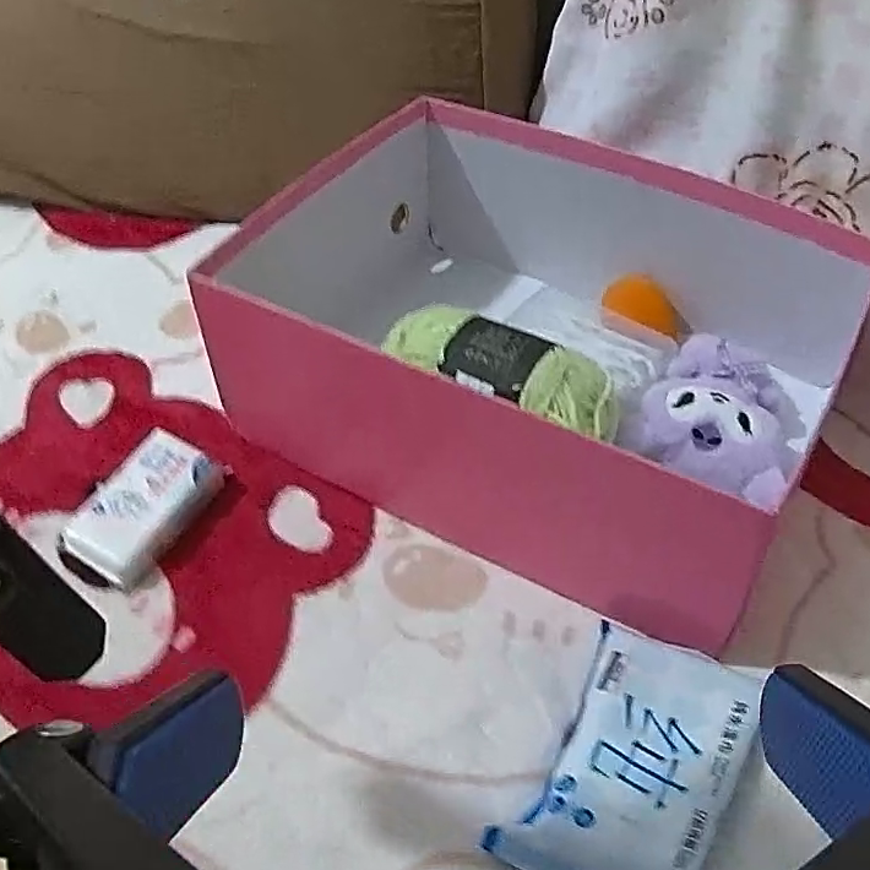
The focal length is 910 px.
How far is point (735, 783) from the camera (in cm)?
33.3
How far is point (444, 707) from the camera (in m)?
0.377
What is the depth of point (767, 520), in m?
0.314
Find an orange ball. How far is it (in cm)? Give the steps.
Pixel: (640, 303)
Endpoints: (609, 286), (680, 318)
Span in pixels = √((680 - 609)² + (318 - 286)²) = 78 px
True span ≈ 4.5 cm
Depth = focal length × true span / span in pixels = 910 × 4.5 / 78 = 52.5 cm
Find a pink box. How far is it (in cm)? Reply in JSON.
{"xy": [505, 472], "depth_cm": 37.3}
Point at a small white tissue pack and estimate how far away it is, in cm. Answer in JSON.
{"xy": [143, 515], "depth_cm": 41.3}
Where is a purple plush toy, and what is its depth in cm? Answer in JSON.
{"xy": [707, 417], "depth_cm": 44.0}
